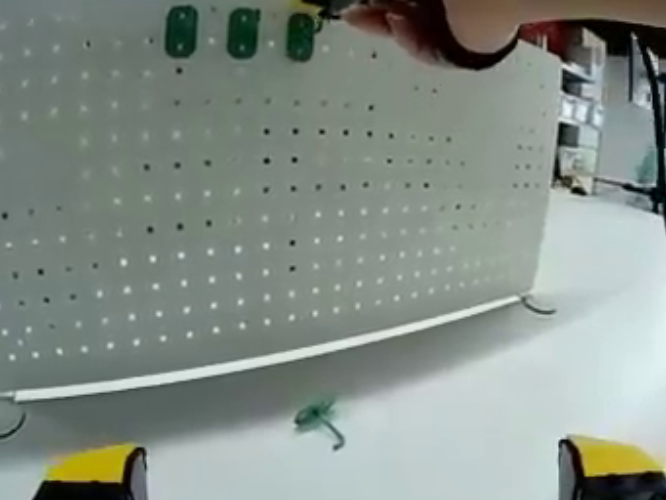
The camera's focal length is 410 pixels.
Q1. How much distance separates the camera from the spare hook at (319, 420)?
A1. About 33.3 cm from the camera.

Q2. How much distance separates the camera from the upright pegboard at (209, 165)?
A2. About 33.2 cm from the camera.

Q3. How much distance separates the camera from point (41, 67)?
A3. About 24.1 cm from the camera.

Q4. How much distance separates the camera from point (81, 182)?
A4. About 28.5 cm from the camera.

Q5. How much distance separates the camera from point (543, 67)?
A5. About 47.4 cm from the camera.

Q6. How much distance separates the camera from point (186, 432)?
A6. About 30.7 cm from the camera.

